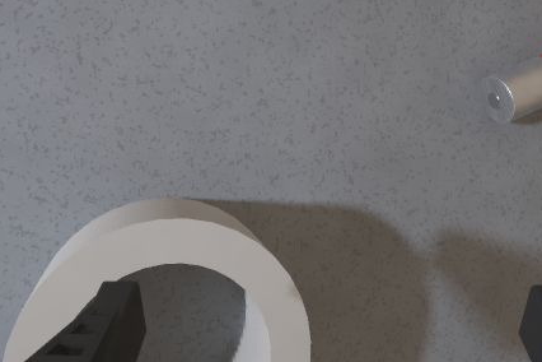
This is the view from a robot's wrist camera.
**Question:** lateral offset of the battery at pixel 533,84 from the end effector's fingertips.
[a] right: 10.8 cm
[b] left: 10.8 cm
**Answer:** a

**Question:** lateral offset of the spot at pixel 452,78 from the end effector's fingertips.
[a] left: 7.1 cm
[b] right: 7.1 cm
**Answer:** b

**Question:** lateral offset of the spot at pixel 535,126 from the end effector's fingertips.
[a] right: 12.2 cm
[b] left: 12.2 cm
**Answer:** a

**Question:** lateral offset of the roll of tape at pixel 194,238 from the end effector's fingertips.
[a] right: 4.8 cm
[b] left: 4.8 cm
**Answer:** b

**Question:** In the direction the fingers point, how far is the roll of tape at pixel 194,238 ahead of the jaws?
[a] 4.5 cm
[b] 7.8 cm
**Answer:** a

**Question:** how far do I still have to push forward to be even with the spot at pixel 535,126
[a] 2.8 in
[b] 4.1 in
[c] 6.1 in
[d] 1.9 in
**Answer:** c

